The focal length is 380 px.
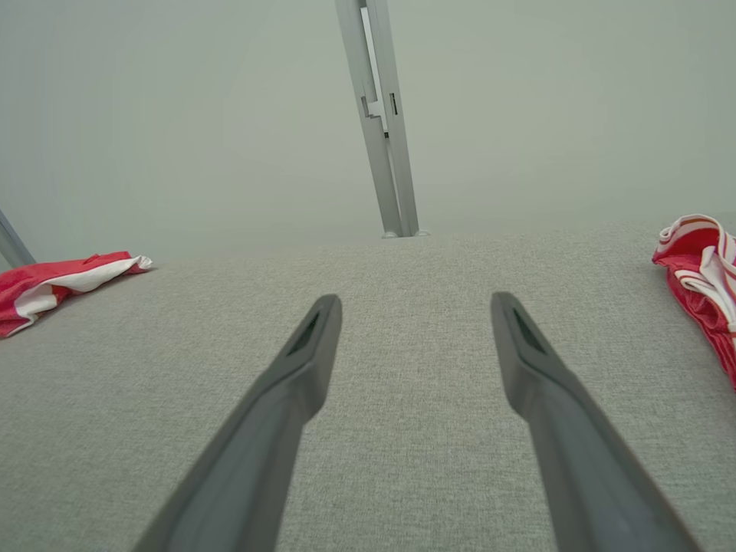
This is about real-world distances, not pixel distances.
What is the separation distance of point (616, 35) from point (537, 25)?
0.388ft

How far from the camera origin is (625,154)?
1.987 feet

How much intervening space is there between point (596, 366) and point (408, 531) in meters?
0.15

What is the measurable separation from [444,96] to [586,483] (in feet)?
2.20

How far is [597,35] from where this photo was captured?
21.02 inches

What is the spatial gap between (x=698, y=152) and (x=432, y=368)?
659 millimetres

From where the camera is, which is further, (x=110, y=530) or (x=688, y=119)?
(x=688, y=119)

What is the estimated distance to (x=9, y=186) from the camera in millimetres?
952

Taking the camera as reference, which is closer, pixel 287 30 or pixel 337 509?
pixel 337 509

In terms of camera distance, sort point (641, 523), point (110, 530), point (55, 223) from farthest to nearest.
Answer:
point (55, 223), point (110, 530), point (641, 523)

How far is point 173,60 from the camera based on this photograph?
71.3cm

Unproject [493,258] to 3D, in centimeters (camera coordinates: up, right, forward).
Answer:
(1.7, 12.6, 37.2)

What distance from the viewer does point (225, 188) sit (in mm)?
830

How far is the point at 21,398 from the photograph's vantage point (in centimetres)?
33.6

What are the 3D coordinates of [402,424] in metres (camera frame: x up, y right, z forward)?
(-0.090, 0.021, 0.228)

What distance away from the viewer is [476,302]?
310 millimetres

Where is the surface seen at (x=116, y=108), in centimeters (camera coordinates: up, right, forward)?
(33.8, -50.7, 78.9)

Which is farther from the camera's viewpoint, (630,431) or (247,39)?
(247,39)

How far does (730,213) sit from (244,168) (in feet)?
2.60

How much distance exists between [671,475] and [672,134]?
632 mm

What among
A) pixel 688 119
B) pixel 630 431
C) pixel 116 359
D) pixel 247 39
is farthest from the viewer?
pixel 247 39

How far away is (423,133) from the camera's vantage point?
2.202 ft

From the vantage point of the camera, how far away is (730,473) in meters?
0.16
